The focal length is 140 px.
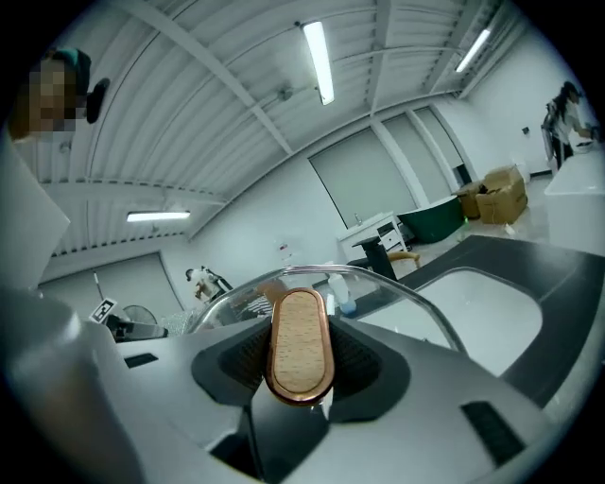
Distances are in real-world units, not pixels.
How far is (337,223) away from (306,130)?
6.297 ft

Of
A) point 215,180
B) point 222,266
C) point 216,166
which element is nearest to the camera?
point 216,166

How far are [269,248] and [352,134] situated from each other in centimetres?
303.0

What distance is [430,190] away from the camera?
2.196 metres

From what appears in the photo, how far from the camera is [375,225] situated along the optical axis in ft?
6.956

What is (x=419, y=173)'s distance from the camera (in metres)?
2.205

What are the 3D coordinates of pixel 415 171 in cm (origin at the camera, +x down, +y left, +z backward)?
(-154.2, -225.2, -222.0)

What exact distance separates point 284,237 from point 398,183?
256.4cm

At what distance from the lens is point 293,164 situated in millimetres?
2725

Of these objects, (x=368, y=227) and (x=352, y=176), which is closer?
(x=368, y=227)

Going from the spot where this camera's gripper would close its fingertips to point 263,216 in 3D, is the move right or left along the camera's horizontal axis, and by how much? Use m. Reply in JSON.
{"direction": "left", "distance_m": 0.889}

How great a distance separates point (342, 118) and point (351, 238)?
2.346 m

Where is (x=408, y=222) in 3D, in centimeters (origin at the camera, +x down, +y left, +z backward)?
(-43.0, -178.1, -206.7)

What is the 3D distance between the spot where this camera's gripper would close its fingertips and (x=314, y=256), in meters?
2.831

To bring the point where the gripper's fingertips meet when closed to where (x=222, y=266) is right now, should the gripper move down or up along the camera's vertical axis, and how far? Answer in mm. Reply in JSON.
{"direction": "down", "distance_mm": 435}

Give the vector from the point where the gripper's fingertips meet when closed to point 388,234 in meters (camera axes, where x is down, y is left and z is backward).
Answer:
(-0.263, -1.378, -1.971)

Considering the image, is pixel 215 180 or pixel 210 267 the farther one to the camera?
pixel 210 267

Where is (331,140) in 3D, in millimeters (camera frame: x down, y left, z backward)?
(-2212, -568, -2481)

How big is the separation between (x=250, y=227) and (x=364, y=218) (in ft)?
8.195

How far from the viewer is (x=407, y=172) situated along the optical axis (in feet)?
7.210

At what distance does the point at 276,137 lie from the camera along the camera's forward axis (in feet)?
6.319

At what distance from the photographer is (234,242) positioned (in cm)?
330.2

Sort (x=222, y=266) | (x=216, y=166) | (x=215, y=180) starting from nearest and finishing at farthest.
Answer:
(x=216, y=166)
(x=215, y=180)
(x=222, y=266)

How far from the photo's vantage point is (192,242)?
12.068 ft

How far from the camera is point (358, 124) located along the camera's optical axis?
2.290m

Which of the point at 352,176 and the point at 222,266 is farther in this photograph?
the point at 222,266

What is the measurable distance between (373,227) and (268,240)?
7.009 ft
